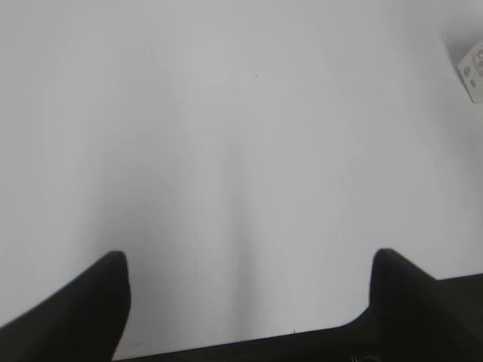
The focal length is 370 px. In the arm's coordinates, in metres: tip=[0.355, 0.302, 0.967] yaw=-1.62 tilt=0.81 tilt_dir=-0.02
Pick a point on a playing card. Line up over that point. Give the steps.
Playing card: at (474, 69)
Spot straight below the gripper: (252, 317)
Offset right in the image ≈ 0.226 m
Offset up in the image ≈ 0.237 m
Image right, in the arm's axes = (cos(yaw), sin(yaw)) = (cos(-1.62), sin(-1.62)) = (-0.049, -0.999)
Image up, in the arm's axes = (-sin(yaw), cos(yaw)) = (0.999, -0.049)
Move = offset right × image right + offset up × image up = 0.226 × (-0.049, -0.999) + 0.237 × (0.999, -0.049) = (0.226, -0.237) m
Target = tip + move = (0.355, 0.302) + (0.226, -0.237) = (0.581, 0.065) m
Distance to move = √(0.226² + (-0.237)²) = 0.327 m
Lined up before moving (within 0.02 m)? 0.327 ≥ 0.02, so no
